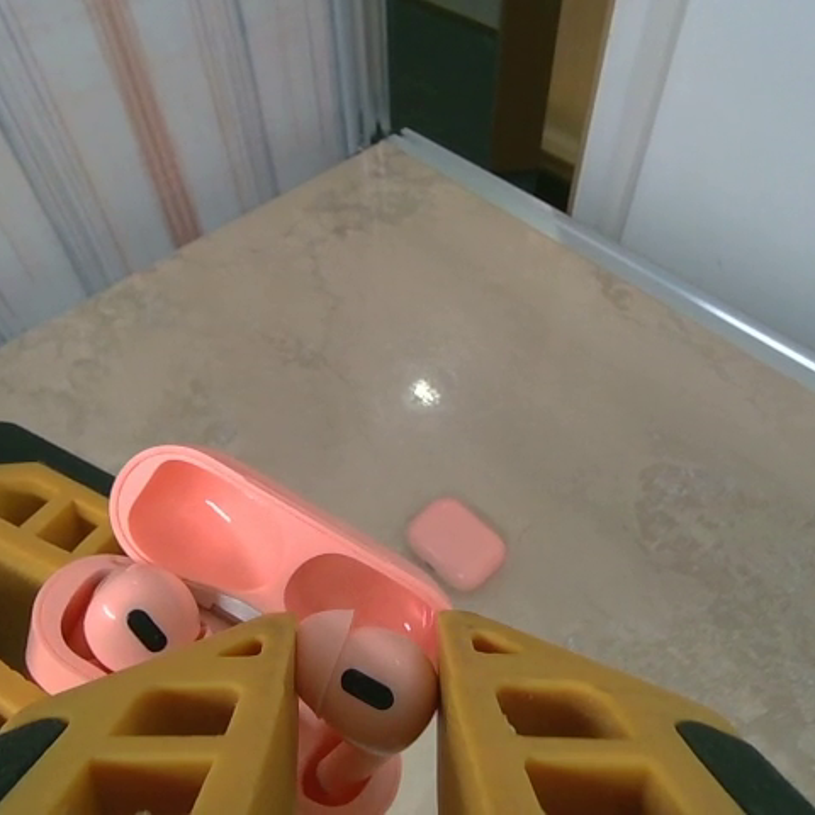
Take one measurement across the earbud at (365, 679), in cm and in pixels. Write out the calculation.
True size ≈ 2.0 cm
Edges: (350, 610), (384, 761)
Apparent size = √((384 − 350)² + (761 − 610)²) = 155 px
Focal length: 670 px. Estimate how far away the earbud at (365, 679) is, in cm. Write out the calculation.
Distance = focal length × true size ÷ apparent size = 670 × 2.0 ÷ 155 = 8.6 cm
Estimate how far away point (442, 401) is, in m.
0.514
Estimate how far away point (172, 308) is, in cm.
60.2
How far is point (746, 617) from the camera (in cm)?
39.8
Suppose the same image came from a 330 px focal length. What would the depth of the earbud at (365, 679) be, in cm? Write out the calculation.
Distance = focal length × true size ÷ apparent size = 330 × 2.0 ÷ 155 = 4.3 cm
